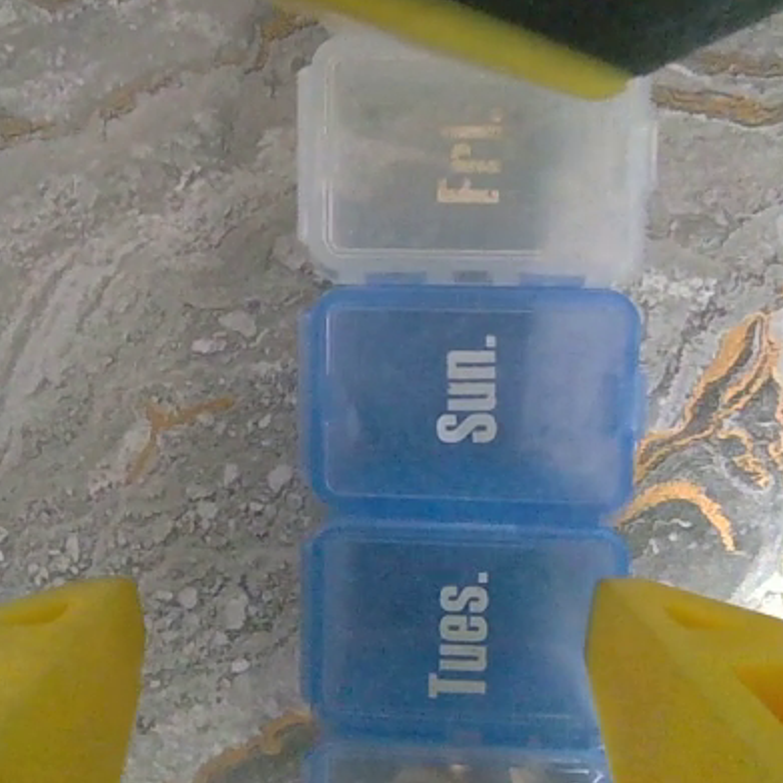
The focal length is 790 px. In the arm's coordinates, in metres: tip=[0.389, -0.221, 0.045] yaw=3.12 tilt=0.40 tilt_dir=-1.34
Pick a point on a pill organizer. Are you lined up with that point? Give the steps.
Pill organizer: at (475, 389)
Going straight down, the gripper lands at: (369, 606)
Offset right in the picture ≈ 0.012 m
Offset up in the picture ≈ 0.027 m
Picture right, in the arm's axes = (cos(yaw), sin(yaw)) = (cos(3.12), sin(3.12)) = (-1.000, 0.022)
Picture up, in the arm's axes = (-sin(yaw), cos(yaw)) = (-0.022, -1.000)
Move = offset right × picture right + offset up × picture up = 0.012 × (-1.000, 0.022) + 0.027 × (-0.022, -1.000) = (-0.013, -0.027) m
New position = tip + move = (0.389, -0.221) + (-0.013, -0.027) = (0.376, -0.248) m
Distance to move = √((-0.013)² + (-0.027)²) = 0.030 m
Lined up (within 0.02 m)? 0.030 ≥ 0.02, so no
